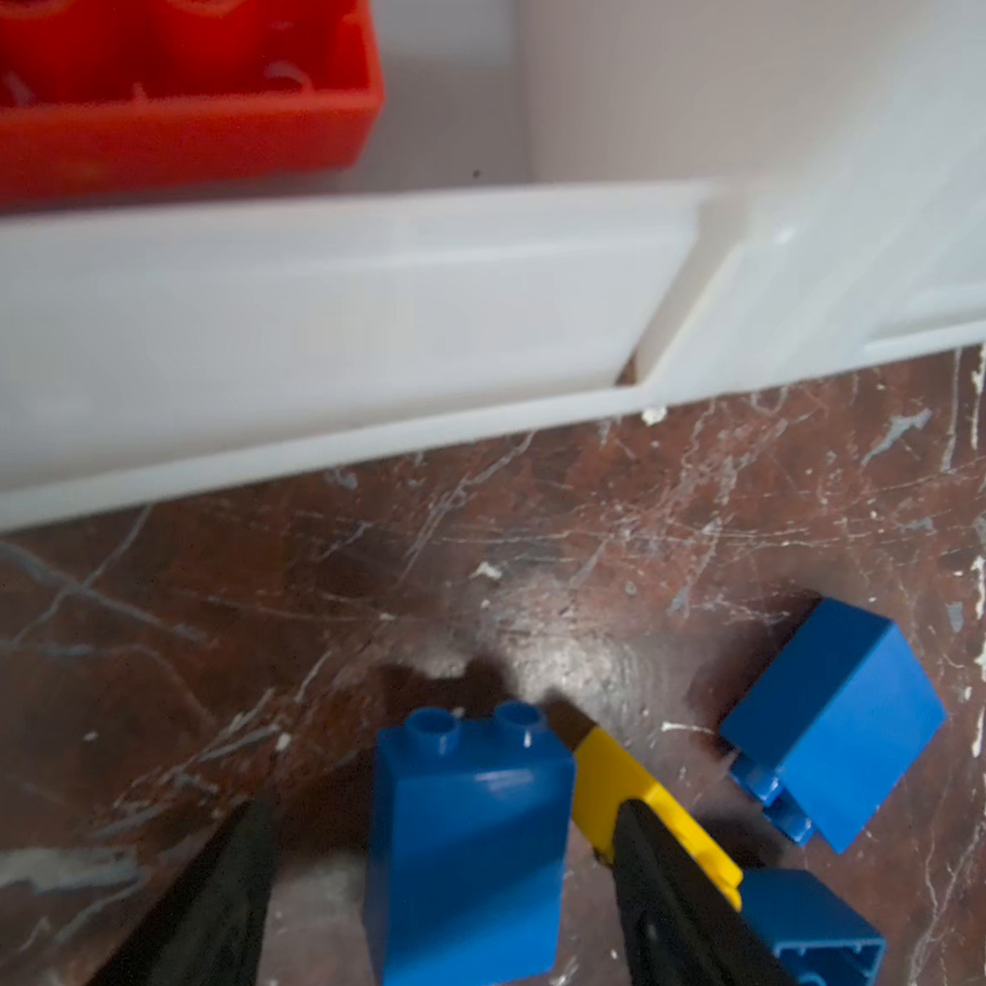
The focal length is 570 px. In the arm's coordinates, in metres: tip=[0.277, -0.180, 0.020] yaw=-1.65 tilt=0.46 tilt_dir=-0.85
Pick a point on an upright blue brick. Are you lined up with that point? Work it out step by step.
Upright blue brick: at (470, 847)
Spot straight below the gripper: (441, 830)
Gap right in the picture: about 0.004 m
Gap up in the picture: about -0.001 m
Picture right, in the arm's axes = (cos(yaw), sin(yaw)) = (cos(-1.65), sin(-1.65)) = (-0.079, -0.997)
Picture up, in the arm's axes = (-sin(yaw), cos(yaw)) = (0.997, -0.079)
Move = gap right * picture right + gap up * picture up = 0.004 * (-0.079, -0.997) + (-0.001) * (0.997, -0.079) = (-0.001, -0.004) m
New position = tip + move = (0.277, -0.180) + (-0.001, -0.004) = (0.276, -0.184) m
Distance to move = sqrt((-0.001)^2 + (-0.004)^2) = 0.004 m
Lined up (within 0.02 m)? 0.004 < 0.02, so yes
